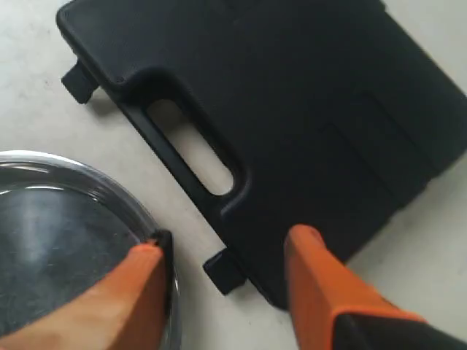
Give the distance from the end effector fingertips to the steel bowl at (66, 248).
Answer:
8.3 in
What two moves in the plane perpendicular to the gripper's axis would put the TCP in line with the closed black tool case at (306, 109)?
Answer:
2.2 in right, 0.6 in up
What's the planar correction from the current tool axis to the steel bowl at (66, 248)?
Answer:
5.0 in left, 3.6 in down
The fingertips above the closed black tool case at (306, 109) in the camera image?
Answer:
no
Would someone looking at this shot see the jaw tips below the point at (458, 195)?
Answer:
yes
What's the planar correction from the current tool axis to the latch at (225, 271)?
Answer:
0.1 in left, 3.8 in down
